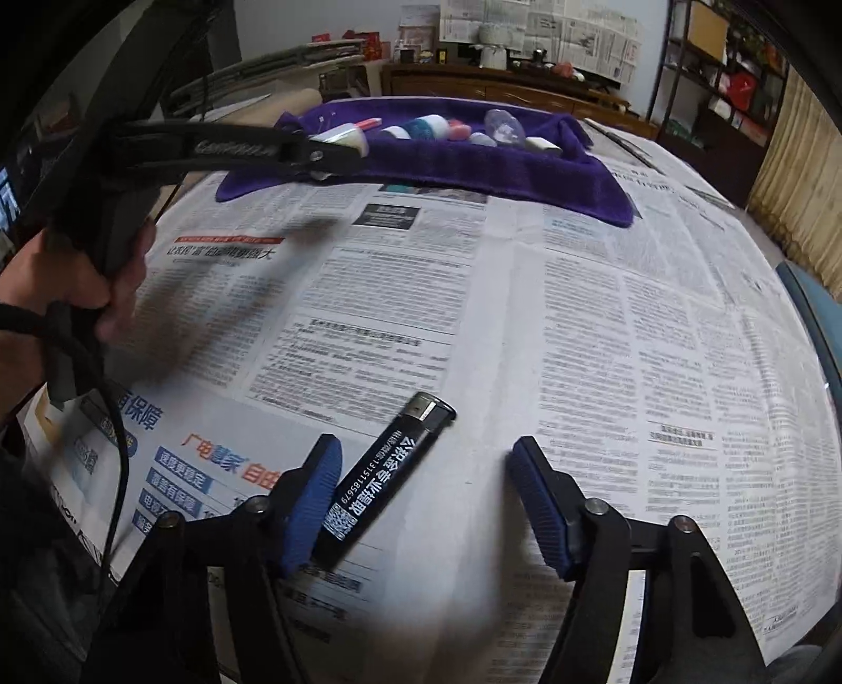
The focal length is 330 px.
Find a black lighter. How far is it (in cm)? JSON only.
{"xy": [396, 452], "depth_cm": 11.5}
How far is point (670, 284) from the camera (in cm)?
18.5
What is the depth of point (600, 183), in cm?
21.4
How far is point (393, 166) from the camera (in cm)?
23.4
